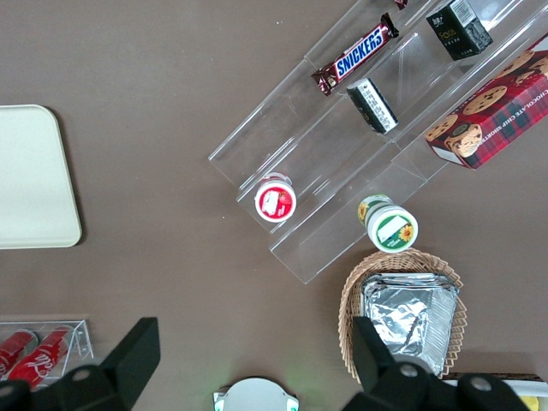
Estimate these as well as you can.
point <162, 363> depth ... 70.7 cm
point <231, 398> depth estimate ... 69.7 cm
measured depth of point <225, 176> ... 59.7 cm
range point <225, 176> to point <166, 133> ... 12.3 cm
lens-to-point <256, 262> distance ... 64.4 cm
